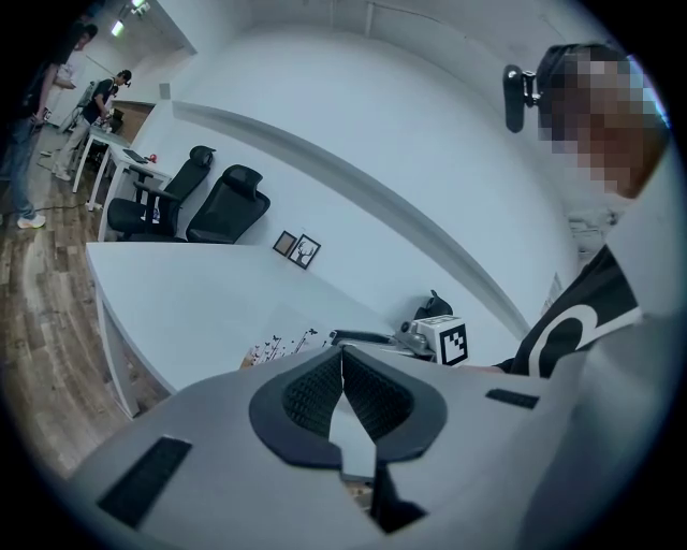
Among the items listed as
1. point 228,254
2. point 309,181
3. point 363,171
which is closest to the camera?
point 228,254

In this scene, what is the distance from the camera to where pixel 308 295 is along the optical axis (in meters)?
0.711

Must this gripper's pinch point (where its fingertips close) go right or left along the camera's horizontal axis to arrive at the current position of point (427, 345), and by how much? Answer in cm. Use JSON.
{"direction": "right", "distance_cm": 10.8}

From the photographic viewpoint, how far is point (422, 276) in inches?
43.46

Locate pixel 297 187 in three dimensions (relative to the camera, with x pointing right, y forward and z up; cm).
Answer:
(-31.3, 104.1, 59.5)

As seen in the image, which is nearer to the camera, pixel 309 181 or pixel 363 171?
pixel 363 171

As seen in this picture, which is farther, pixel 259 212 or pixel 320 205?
pixel 320 205

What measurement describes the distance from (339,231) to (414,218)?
0.524 metres

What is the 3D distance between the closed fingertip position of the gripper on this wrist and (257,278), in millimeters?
546

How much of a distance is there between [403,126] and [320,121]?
1.825ft

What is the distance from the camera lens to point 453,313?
3.729 ft

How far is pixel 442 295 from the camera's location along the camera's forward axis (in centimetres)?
112.0

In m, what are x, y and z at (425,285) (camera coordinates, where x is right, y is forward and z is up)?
(0.609, 1.111, -0.096)

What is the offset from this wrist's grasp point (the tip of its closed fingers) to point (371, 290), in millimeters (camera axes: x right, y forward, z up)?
(198, 1008, -76)

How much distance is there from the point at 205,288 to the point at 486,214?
1.556 m

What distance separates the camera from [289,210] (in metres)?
1.059

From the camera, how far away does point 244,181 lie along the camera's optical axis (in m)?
0.893

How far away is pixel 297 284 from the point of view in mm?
770

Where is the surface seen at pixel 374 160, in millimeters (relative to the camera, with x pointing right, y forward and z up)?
(193, 871, 685)

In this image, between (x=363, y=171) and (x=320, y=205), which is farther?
(x=320, y=205)

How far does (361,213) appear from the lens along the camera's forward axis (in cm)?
105.9

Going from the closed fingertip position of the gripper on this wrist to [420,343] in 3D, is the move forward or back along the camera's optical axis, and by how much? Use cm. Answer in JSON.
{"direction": "forward", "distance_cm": 8.5}

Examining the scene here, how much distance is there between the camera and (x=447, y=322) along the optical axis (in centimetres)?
18.9

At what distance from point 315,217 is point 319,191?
0.607 feet

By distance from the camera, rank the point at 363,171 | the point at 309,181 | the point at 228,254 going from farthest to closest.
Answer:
the point at 309,181 → the point at 363,171 → the point at 228,254

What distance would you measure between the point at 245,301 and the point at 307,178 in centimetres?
97.4

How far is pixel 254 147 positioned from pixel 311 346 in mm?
1494
